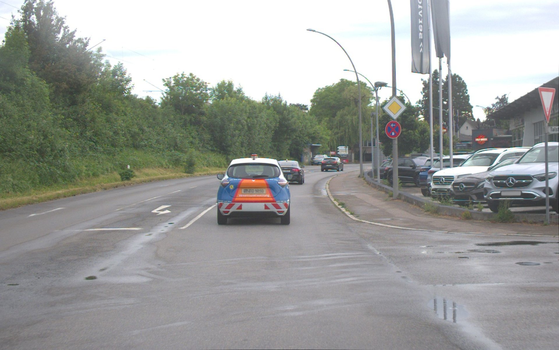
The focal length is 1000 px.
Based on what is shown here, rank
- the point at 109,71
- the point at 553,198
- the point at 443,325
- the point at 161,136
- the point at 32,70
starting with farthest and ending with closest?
1. the point at 161,136
2. the point at 109,71
3. the point at 32,70
4. the point at 553,198
5. the point at 443,325

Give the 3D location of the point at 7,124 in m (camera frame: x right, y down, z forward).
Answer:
(-11.20, -1.93, 41.30)

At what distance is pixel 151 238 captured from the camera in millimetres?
19824

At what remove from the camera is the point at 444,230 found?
72.0ft

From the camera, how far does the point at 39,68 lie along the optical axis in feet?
179

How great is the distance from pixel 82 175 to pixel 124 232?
92.4 feet

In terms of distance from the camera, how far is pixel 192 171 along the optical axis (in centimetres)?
7839

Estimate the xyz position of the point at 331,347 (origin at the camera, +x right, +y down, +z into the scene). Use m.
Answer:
(0.45, 1.47, 8.38)

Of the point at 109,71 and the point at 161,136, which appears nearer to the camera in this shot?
the point at 109,71

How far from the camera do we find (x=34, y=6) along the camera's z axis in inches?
2231

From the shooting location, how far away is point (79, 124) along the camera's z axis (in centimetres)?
5573

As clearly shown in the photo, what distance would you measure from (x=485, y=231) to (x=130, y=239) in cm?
749

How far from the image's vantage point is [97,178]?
52.4m

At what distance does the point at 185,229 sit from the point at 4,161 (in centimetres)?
2010

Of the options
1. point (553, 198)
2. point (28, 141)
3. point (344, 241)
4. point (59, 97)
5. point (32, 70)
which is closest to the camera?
point (344, 241)

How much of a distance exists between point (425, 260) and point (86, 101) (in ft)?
144

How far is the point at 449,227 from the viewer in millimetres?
22693

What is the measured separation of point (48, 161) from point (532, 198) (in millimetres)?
28498

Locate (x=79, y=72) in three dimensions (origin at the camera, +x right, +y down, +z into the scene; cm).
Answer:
(-1098, -545, 5533)

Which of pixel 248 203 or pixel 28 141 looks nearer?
pixel 248 203

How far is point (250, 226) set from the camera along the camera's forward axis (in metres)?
23.8

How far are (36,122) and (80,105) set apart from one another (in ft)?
35.9

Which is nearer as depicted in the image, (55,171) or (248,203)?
(248,203)
